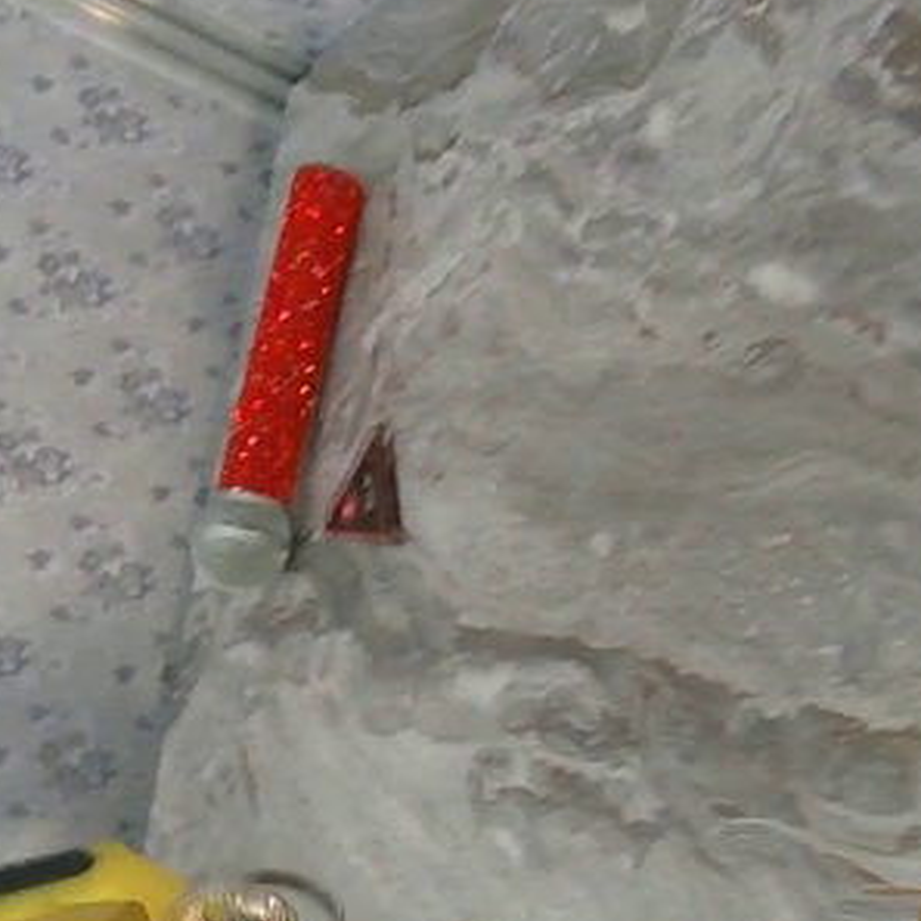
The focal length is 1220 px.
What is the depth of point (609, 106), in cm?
51.5
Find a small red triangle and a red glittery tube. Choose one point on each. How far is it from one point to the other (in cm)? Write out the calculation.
Small red triangle: pixel (367, 513), depth ≈ 57.2 cm
Red glittery tube: pixel (249, 528), depth ≈ 60.5 cm
Difference across the image ≈ 6.4 cm
Depth difference = 60.5 − 57.2 = 3.3 cm
Straight-line distance = √(difference across the image² + depth difference²) = √(6.4² + 3.3²) = 7.2 cm
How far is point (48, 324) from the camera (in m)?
0.740
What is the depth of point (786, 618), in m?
0.375
